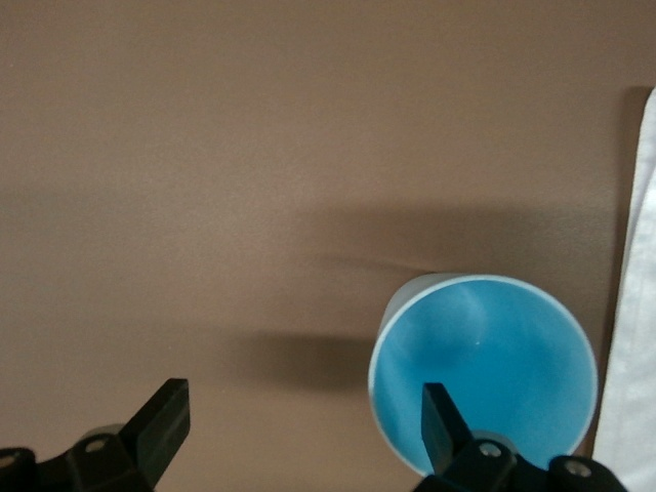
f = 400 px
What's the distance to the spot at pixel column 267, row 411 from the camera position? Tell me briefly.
About 22.8 centimeters from the camera.

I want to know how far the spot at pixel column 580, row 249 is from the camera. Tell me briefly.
I'd estimate 21.0 centimeters.

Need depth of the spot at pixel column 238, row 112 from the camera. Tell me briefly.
It's 21.7 centimeters away.

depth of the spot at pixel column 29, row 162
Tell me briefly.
Roughly 22.7 centimeters.

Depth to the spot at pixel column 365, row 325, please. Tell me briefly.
Somewhere near 22.0 centimeters.

